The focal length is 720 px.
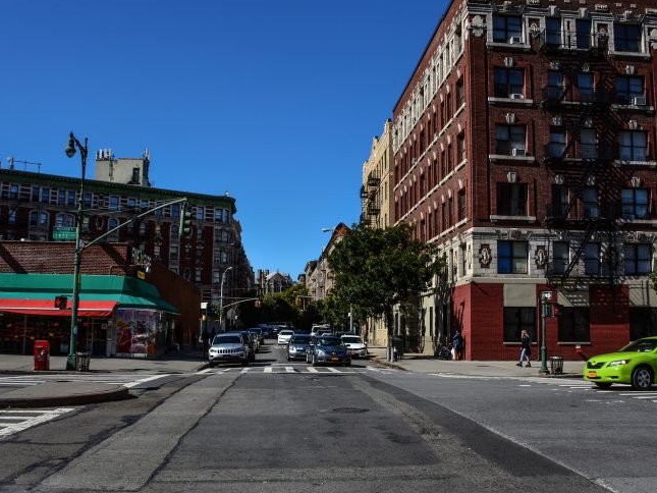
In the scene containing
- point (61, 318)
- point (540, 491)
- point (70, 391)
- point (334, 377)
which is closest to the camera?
point (540, 491)

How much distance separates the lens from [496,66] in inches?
1614

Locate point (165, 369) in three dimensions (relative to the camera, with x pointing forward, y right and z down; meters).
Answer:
(31.46, -7.03, 5.29)

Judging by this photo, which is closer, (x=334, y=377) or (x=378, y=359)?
(x=334, y=377)

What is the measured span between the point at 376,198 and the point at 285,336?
18.5 metres

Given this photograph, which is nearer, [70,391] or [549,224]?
[70,391]

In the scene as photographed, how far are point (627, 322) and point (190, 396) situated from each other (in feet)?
98.8

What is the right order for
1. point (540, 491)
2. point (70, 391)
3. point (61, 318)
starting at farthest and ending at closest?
point (61, 318) → point (70, 391) → point (540, 491)

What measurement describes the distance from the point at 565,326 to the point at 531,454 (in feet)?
105

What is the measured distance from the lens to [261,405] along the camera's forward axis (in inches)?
619

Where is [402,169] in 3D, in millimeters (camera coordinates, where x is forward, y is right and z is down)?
(63337, 6562, -6782)

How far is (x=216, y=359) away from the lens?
3488 centimetres

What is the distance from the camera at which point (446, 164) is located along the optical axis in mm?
46249

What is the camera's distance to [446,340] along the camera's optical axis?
44.8 metres

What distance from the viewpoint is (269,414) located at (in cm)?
1428

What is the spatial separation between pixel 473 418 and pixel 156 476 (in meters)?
6.83

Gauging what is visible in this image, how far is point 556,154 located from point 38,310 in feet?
96.3

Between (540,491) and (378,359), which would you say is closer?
(540,491)

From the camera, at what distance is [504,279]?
130ft

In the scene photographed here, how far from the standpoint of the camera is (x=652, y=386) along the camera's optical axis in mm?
20510

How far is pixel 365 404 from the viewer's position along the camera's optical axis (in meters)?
15.8

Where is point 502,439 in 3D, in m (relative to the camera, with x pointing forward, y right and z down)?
(11.04, 2.66, 2.94)

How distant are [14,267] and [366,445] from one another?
112 feet
